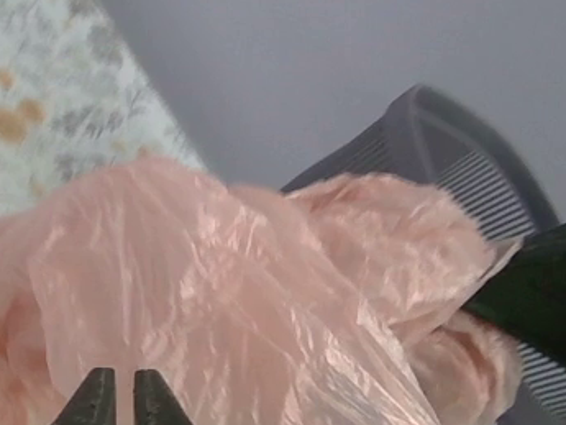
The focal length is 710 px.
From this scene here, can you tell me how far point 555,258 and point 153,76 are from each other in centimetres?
66.7

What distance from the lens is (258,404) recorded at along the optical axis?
171mm

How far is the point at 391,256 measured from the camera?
263mm

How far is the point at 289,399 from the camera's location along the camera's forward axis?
0.574 feet

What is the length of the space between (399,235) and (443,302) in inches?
1.30

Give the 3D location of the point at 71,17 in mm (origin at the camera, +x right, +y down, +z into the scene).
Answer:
(-232, -214, 766)

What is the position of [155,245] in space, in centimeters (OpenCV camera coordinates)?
(-3.5, 0.9, 18.7)

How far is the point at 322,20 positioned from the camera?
81.4 centimetres

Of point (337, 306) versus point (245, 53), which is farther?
point (245, 53)

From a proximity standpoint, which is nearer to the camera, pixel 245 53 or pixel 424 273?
pixel 424 273

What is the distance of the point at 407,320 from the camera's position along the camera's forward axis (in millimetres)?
266

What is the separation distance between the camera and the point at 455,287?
28.6cm

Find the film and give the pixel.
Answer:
[210, 294]

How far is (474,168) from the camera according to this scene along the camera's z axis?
62.1 centimetres

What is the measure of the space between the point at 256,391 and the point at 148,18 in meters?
0.777

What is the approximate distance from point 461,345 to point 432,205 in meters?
0.061

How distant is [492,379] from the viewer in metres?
0.309

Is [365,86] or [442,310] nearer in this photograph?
[442,310]
